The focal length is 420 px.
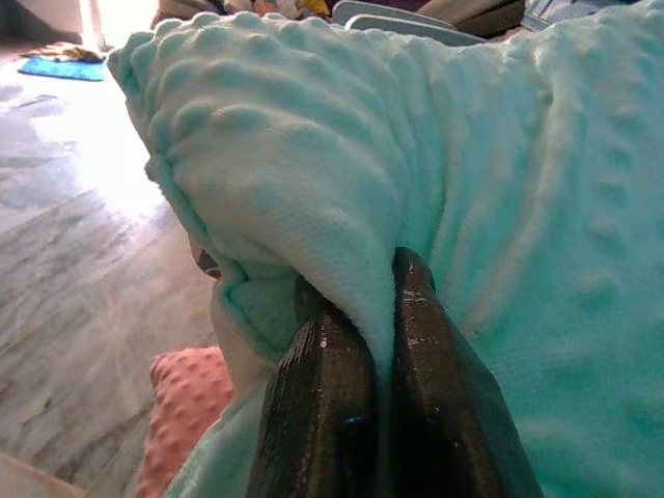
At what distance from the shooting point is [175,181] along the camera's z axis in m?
0.12

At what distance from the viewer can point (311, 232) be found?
7.5 cm

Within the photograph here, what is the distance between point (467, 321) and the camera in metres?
0.10

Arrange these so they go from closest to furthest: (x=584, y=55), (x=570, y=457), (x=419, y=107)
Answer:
1. (x=570, y=457)
2. (x=419, y=107)
3. (x=584, y=55)

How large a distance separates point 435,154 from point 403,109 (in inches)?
0.68

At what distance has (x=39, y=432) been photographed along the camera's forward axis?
0.72 metres

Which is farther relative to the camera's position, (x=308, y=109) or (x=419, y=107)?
(x=419, y=107)

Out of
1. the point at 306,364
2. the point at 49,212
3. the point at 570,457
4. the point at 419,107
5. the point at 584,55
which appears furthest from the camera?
the point at 49,212

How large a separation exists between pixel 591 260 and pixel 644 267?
0.043 feet

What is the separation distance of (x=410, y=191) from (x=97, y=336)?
3.195 feet

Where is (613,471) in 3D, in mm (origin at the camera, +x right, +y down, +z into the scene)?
(55, 45, 83)

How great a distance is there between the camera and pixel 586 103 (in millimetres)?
143

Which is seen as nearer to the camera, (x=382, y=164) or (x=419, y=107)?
(x=382, y=164)

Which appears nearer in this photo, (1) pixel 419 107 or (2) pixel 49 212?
(1) pixel 419 107

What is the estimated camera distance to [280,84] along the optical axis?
108 millimetres

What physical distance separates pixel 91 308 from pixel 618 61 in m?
1.06

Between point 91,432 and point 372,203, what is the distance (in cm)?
85.2

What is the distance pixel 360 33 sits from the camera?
0.463 ft

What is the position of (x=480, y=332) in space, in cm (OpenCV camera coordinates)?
(3.2, 1.9, 9.5)

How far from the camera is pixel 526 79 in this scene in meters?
0.15

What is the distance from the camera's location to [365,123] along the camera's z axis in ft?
0.35

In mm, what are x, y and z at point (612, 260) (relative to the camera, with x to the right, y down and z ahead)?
(70, 4, 107)
